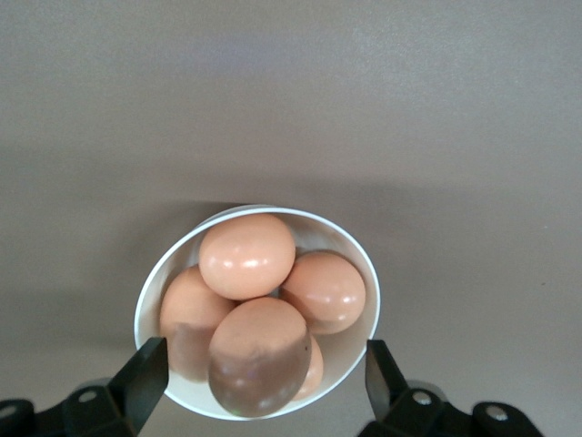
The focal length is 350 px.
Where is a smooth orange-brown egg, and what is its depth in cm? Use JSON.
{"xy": [324, 286], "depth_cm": 16.6}
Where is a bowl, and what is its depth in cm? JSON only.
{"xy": [314, 232], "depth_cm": 18.7}
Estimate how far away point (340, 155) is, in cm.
19.9
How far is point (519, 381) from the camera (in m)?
0.300
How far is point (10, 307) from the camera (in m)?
0.183
